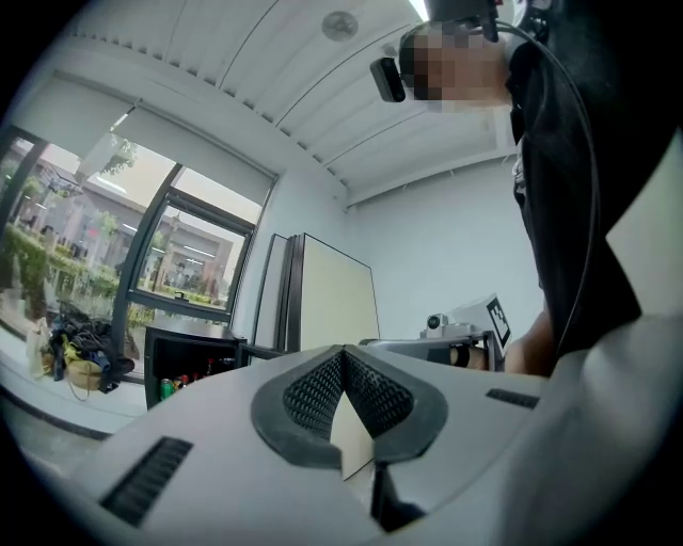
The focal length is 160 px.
In the real scene, the point at (342,304) and the point at (407,224) are separated by 113 cm, point to point.
The point at (221,139) sits 109 cm from the camera.
Of the two, the point at (342,304) and the point at (434,210), the one nearest the camera is the point at (342,304).
